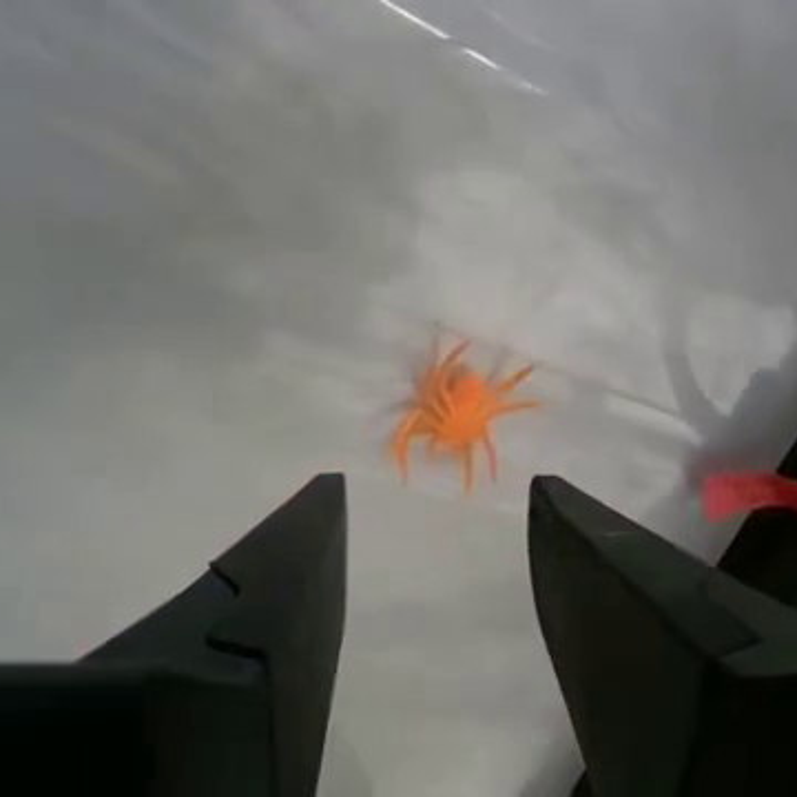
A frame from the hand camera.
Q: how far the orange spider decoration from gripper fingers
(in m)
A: roughly 0.046m
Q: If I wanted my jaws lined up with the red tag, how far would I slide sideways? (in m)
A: right 0.093m
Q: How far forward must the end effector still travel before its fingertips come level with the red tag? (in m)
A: roughly 0.070m
